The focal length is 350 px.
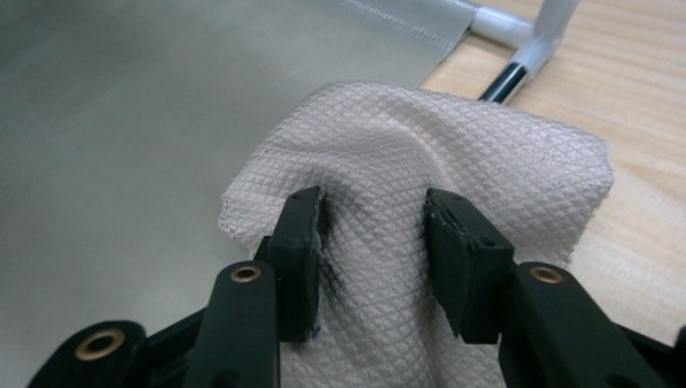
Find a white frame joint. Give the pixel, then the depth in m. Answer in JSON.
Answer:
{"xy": [534, 36], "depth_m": 0.143}

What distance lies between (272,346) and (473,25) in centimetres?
16.3

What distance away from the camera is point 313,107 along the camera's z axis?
0.117 metres

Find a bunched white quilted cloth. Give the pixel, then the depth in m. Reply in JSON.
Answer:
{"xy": [453, 146], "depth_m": 0.102}

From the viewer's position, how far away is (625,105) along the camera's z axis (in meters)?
0.131

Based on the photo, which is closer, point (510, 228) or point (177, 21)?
point (510, 228)

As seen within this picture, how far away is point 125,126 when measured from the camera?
0.508 ft

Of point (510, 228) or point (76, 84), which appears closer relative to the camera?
point (510, 228)

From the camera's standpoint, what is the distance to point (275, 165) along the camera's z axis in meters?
0.104

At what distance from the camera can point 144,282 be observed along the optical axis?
119mm

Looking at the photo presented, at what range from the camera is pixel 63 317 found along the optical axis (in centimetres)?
11.7

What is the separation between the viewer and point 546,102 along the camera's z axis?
136mm

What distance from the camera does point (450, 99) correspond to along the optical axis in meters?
0.107

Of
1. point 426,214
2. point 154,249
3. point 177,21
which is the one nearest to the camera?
point 426,214

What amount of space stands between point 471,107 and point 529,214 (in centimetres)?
3.5

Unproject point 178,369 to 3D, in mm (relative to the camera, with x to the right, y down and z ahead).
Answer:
(-28, 30, 60)

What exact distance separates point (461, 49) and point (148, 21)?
16.5 centimetres

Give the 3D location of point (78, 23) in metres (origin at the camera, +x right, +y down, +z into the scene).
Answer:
(-0.150, -0.097, 0.198)

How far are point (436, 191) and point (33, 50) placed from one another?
0.752 ft
